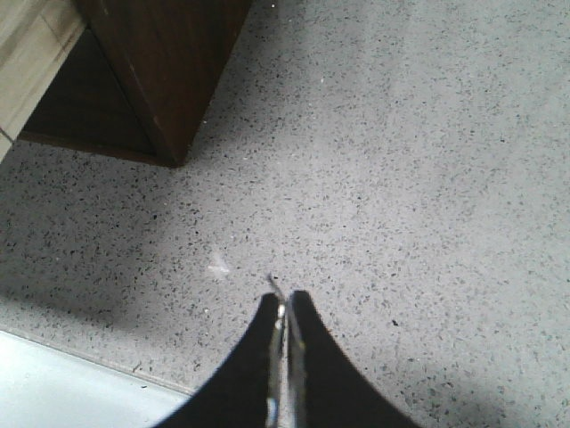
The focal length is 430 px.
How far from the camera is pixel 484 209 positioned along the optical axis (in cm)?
27.7

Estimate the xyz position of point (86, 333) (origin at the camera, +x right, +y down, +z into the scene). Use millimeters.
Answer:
(-116, 74, 254)

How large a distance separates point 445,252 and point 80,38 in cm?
22.9

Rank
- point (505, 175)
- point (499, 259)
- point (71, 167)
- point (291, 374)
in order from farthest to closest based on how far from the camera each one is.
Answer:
point (71, 167)
point (505, 175)
point (499, 259)
point (291, 374)

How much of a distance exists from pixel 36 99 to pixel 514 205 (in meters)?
0.269

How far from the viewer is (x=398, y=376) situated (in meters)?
0.234

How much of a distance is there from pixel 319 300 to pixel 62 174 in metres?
0.200

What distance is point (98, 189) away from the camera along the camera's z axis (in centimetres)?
30.1

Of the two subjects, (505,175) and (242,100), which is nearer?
(505,175)

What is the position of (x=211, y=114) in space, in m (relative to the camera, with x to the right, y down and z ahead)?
(-0.057, -0.067, 0.327)

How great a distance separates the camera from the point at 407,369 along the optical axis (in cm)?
23.5

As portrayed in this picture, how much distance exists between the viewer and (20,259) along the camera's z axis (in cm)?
27.9

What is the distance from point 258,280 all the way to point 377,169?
11.0 centimetres

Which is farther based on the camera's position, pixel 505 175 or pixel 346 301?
pixel 505 175

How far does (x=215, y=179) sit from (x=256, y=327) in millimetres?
214

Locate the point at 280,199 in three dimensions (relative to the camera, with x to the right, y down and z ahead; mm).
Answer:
(-5, -4, 290)

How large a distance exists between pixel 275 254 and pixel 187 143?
0.103 meters

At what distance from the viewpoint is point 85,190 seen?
0.301 meters

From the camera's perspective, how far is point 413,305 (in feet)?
0.824

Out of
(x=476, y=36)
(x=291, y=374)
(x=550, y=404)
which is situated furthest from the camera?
(x=476, y=36)

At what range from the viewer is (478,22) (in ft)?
1.182

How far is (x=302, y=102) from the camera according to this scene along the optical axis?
0.329 metres

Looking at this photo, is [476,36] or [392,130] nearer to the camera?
[392,130]
